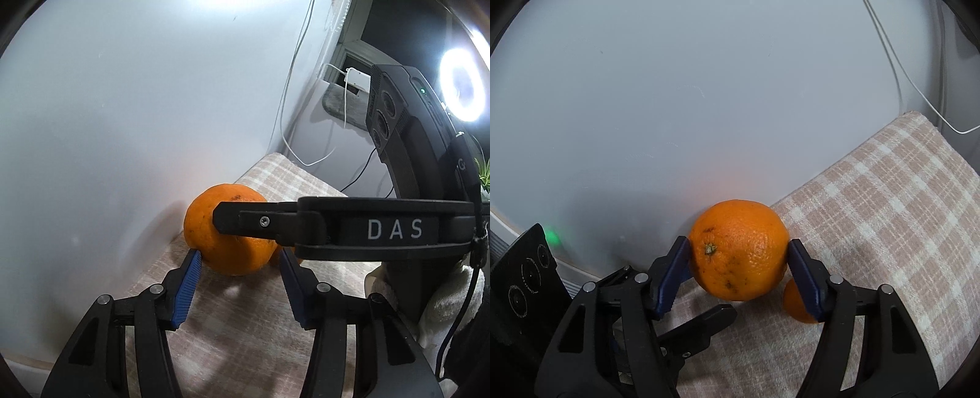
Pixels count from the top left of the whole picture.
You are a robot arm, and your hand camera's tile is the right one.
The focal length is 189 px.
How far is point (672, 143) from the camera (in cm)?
11.2
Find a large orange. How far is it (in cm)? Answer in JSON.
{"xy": [739, 249], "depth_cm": 9.8}
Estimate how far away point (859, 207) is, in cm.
13.0
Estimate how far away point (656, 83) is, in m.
0.084
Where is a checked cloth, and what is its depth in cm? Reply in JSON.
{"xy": [888, 214], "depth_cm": 11.3}
